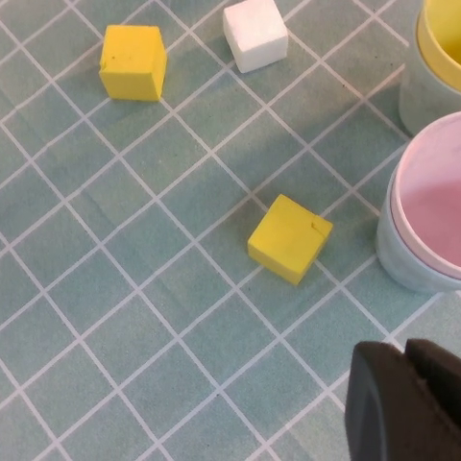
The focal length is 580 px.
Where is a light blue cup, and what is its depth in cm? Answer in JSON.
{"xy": [406, 269], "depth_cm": 28.9}
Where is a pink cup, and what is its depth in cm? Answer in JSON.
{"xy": [434, 194], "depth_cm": 33.5}
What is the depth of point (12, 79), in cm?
42.8
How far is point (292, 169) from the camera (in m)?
0.376
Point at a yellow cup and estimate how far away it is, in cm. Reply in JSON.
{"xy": [447, 31], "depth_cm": 32.8}
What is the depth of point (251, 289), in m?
0.360
